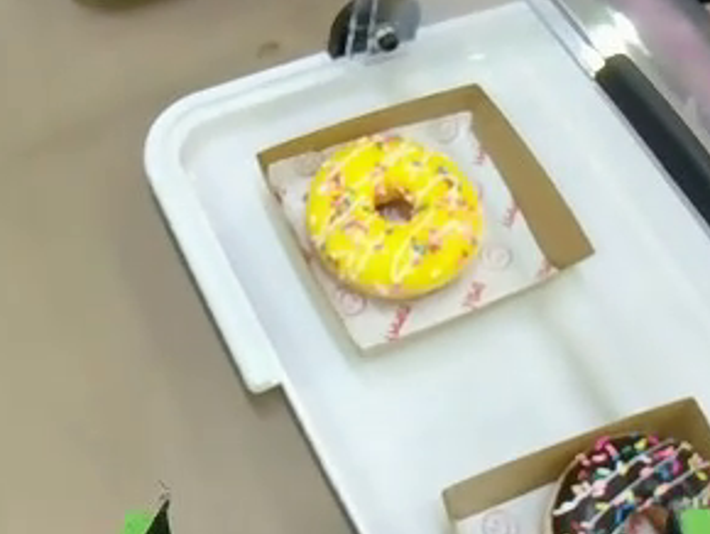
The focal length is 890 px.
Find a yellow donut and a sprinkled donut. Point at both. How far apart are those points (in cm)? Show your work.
Yellow donut: at (395, 221), depth ≈ 49.0 cm
Sprinkled donut: at (620, 486), depth ≈ 39.3 cm
Offset in the image plane ≈ 16.5 cm
Depth offset = 49.0 − 39.3 = 9.7 cm
Straight-line distance = √(offset in the image plane² + depth offset²) = √(16.5² + 9.7²) = 19.1 cm
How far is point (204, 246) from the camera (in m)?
0.45
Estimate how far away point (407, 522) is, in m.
0.41
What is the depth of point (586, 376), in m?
0.46
